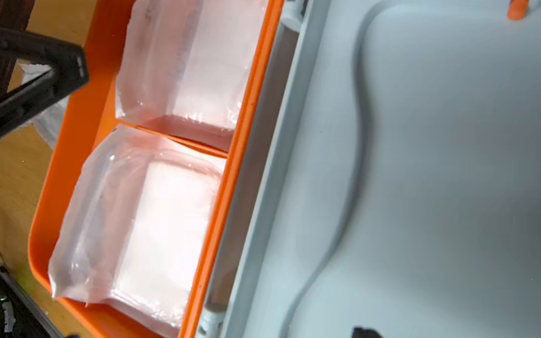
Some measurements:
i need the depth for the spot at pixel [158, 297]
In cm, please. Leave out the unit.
20.7
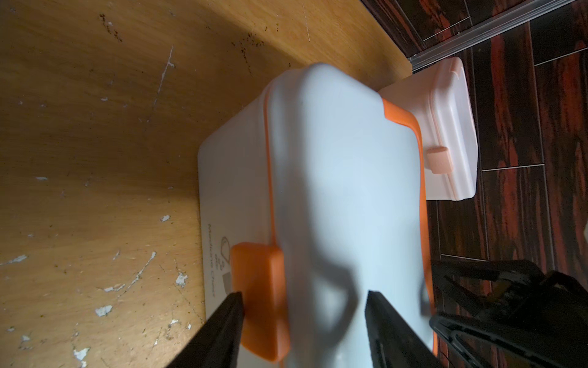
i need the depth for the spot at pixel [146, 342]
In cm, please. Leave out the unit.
16.5
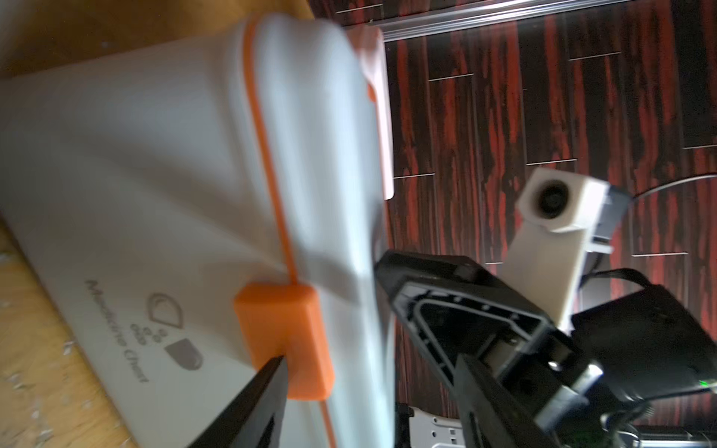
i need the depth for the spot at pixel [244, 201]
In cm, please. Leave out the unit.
8.5
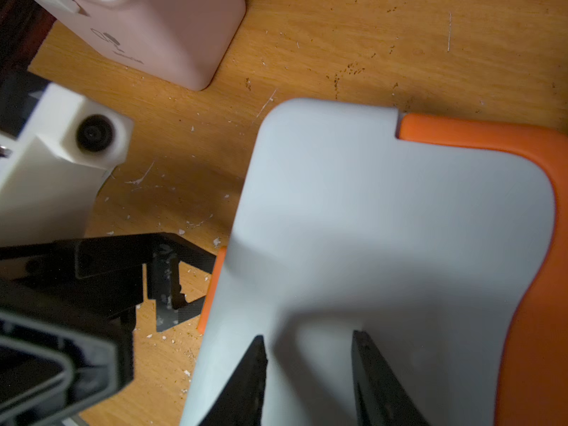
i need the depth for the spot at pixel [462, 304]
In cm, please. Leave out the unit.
8.5
